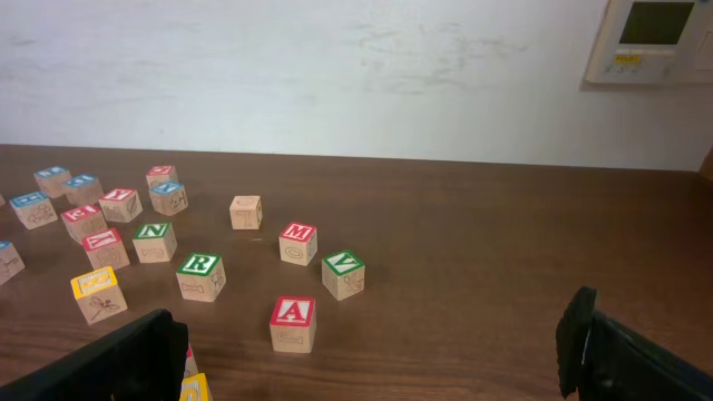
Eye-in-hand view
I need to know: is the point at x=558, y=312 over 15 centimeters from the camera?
Yep
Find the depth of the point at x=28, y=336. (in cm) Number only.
29
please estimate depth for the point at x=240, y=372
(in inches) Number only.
11
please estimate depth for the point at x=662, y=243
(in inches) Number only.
17
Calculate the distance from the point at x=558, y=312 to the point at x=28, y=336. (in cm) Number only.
46
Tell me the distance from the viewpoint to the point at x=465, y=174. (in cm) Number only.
59
